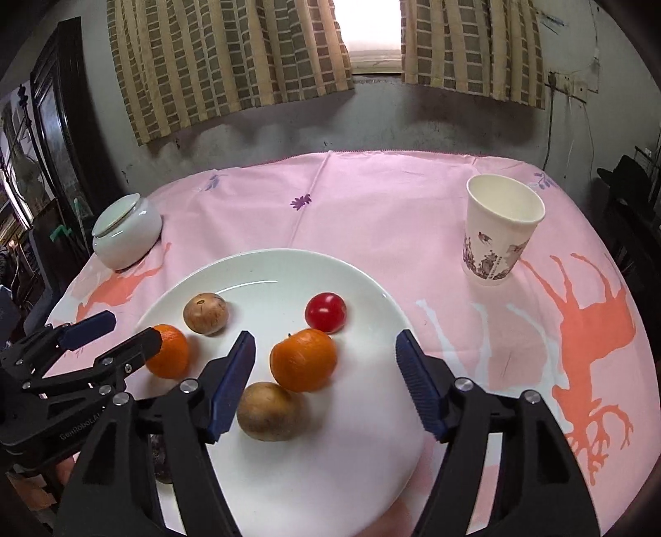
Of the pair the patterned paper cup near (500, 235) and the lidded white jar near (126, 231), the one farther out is the lidded white jar.
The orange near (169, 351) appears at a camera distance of 16.1 cm.
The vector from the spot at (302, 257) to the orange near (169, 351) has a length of 13.9 cm.
